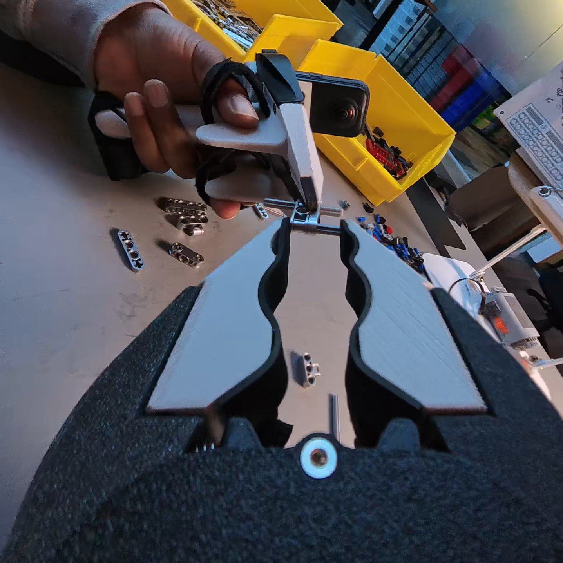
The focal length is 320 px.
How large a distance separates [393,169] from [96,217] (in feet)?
1.55

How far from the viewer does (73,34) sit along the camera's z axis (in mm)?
207

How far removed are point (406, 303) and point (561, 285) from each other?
7.189 ft

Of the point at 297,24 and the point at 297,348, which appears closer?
the point at 297,348

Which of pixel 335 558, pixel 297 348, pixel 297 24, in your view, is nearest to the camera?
pixel 335 558

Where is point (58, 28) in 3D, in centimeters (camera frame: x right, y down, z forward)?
(-14.1, -16.3, 20.8)

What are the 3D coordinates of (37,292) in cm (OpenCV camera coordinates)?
(-12.5, 0.5, 18.2)

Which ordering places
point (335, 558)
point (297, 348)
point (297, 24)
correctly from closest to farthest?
point (335, 558) < point (297, 348) < point (297, 24)

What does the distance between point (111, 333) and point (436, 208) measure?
574 millimetres

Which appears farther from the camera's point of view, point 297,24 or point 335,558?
point 297,24

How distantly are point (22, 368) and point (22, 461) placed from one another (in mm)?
39

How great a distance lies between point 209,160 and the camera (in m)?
0.20

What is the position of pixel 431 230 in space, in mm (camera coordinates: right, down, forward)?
(257, -87, 505)

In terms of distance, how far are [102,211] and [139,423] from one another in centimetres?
19.6

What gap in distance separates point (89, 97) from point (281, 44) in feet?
0.83

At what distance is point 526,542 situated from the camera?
0.139 feet

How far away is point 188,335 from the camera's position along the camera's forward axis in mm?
83

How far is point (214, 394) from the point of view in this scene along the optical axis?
2.74 inches

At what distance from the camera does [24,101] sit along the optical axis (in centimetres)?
23.6

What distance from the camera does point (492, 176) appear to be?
74.22 inches

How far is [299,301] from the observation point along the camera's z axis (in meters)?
0.27

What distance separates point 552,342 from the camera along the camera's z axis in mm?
2259
